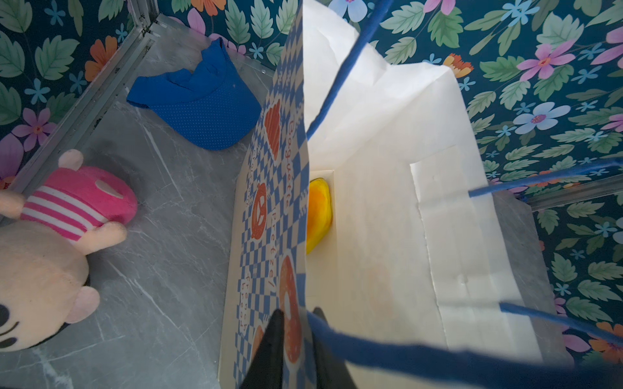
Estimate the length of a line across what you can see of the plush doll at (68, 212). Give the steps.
Real size ≈ 17.5 cm
Edge pixels: (68, 150), (68, 323)
Apparent size = 323 - 150 = 173 px
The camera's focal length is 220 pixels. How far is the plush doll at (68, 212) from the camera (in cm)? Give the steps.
Depth = focal length * real size / apparent size = 220 * 17.5 / 173 = 22.3 cm
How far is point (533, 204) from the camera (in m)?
0.723
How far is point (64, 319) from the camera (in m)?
0.209
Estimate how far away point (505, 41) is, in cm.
38.3
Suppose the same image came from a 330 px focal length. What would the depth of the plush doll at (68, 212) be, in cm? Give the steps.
Depth = focal length * real size / apparent size = 330 * 17.5 / 173 = 33.4 cm
